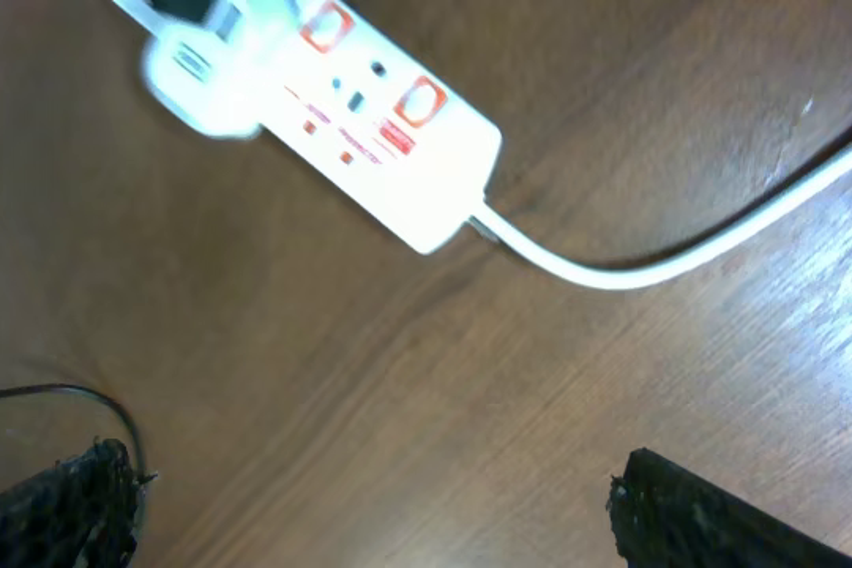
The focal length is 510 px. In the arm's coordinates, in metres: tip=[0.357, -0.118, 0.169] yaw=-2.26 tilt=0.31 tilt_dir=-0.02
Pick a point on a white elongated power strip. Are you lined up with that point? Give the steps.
White elongated power strip: pixel (284, 65)
Going straight down, the gripper lands at: (450, 288)
Error right in the image ≈ -0.075 m
Error up in the image ≈ 0.105 m
Image right, in the arm's axes = (cos(yaw), sin(yaw)) = (cos(-2.26), sin(-2.26)) = (-0.636, -0.772)
Image up, in the arm's axes = (-sin(yaw), cos(yaw)) = (0.772, -0.636)
Move = error right · image right + error up · image up = -0.075 · (-0.636, -0.772) + 0.105 · (0.772, -0.636) = (0.129, -0.009) m
New position = tip + move = (0.357, -0.118) + (0.129, -0.009) = (0.486, -0.127) m
Length of the move = √(0.129² + (-0.009)²) = 0.129 m
Lined up (within 0.02 m)? 0.129 ≥ 0.02, so no
